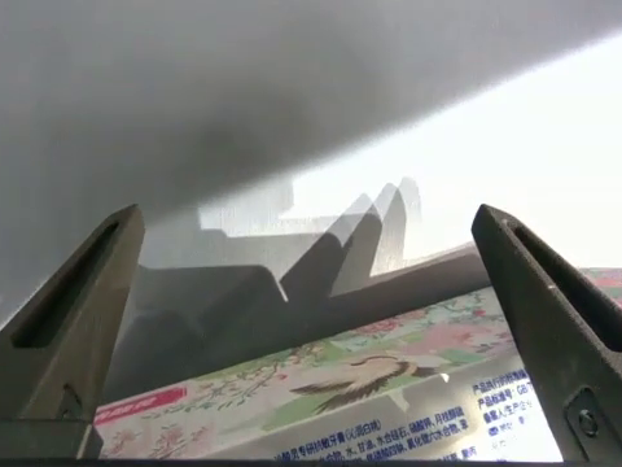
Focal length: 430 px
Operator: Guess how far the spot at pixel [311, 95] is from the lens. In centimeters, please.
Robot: 17.7 cm.
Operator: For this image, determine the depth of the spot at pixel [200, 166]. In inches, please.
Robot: 6.6 in.
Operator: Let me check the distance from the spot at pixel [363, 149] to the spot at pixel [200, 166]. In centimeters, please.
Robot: 6.8 cm.
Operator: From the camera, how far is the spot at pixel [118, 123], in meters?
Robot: 0.162 m.
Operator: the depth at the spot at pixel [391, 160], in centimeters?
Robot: 18.2 cm.
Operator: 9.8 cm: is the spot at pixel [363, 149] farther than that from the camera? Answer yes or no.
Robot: Yes.
